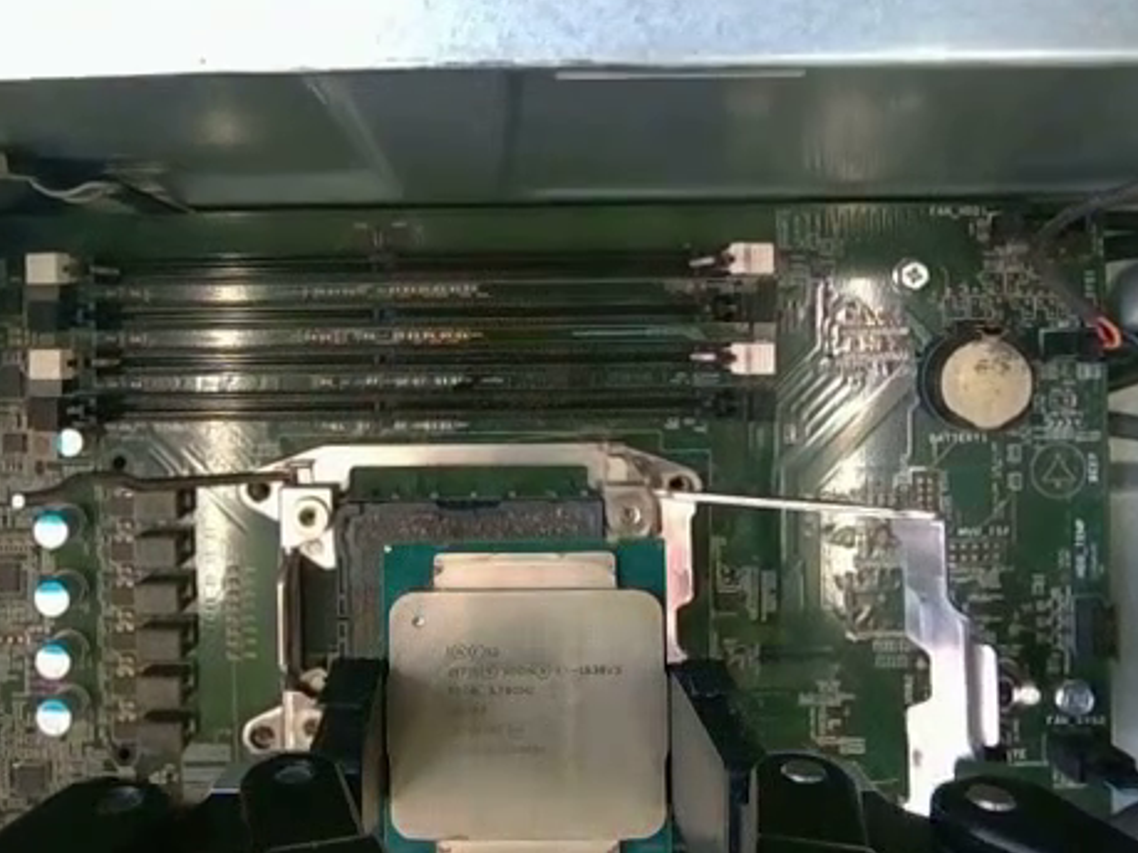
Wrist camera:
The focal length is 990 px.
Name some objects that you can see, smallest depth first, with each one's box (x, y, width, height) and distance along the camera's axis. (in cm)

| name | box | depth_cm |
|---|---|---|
| metal CPU socket bracket | [659, 491, 340, 322] | 16.9 |
| metal CPU socket bracket | [240, 444, 462, 124] | 21.7 |
| black RAM slot | [94, 320, 655, 42] | 21.9 |
| black RAM slot | [89, 365, 637, 29] | 22.0 |

